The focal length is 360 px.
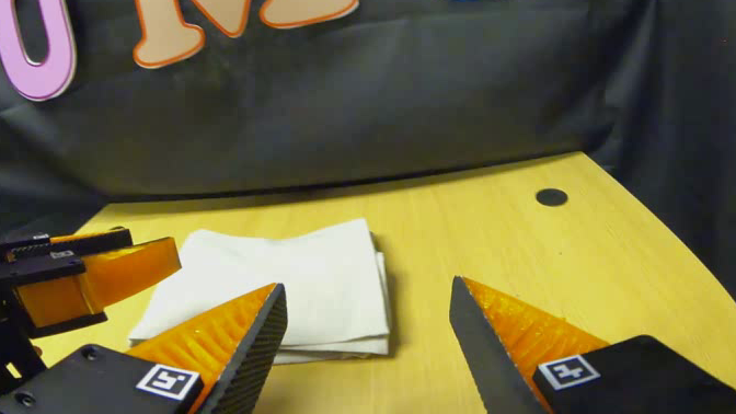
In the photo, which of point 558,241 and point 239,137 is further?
point 239,137

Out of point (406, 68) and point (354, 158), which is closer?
point (406, 68)

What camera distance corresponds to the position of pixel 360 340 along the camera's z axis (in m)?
0.342

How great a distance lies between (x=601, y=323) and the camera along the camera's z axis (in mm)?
308

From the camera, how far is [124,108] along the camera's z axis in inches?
18.38

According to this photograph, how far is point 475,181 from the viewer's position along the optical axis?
1.983 feet

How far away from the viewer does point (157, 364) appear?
7.9 centimetres

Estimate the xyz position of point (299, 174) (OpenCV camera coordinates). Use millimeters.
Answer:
(-118, -61, 597)

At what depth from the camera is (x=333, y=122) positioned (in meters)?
0.530

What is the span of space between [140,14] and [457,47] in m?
0.495

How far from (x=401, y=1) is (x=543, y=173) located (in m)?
0.417

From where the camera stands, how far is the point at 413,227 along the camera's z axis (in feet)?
1.744

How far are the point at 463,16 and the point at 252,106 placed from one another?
364mm

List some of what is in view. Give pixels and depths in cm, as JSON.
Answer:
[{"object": "black cloth", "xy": [340, 101], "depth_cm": 50.9}, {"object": "plain wooden table", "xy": [492, 253], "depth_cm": 45.2}]

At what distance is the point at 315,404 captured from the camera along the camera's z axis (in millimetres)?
294

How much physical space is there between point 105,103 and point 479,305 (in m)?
0.626

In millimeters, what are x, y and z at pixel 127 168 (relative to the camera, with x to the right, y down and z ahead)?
(-455, -61, 554)
